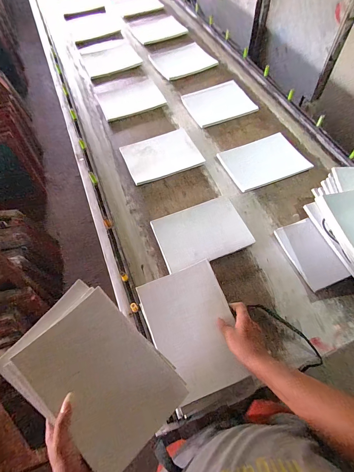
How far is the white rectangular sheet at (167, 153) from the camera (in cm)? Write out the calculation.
Edges: (127, 167), (195, 145)
Physical size ≈ 27.8 cm
Apparent size = √((195 - 127)² + (167 - 145)²) = 71 px
Focal length ≈ 270 px
Depth = focal length · physical size / apparent size = 270 · 27.8 / 71 = 105.7 cm
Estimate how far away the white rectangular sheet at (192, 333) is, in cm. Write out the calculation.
Edges: (170, 274), (217, 391)
Physical size ≈ 28.7 cm
Apparent size = √((217 - 170)² + (391 - 274)²) = 126 px
Depth = focal length · physical size / apparent size = 270 · 28.7 / 126 = 61.5 cm
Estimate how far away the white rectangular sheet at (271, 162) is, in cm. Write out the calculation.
Edges: (217, 155), (313, 166)
Physical size ≈ 36.7 cm
Apparent size = √((313 - 217)² + (166 - 155)²) = 97 px
Depth = focal length · physical size / apparent size = 270 · 36.7 / 97 = 102.2 cm
